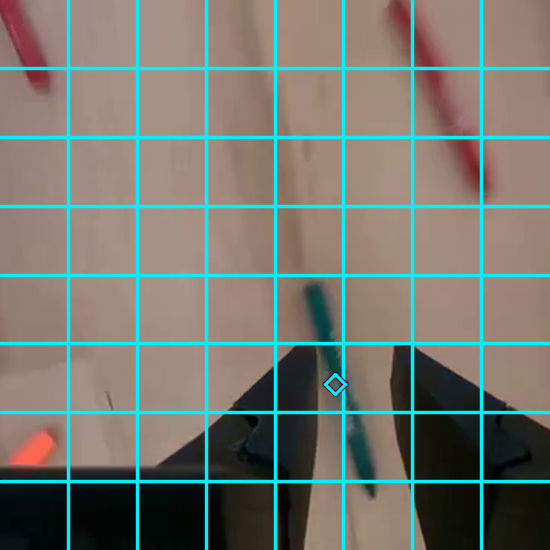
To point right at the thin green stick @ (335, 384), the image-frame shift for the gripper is down.
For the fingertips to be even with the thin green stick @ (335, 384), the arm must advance 0.07 m.
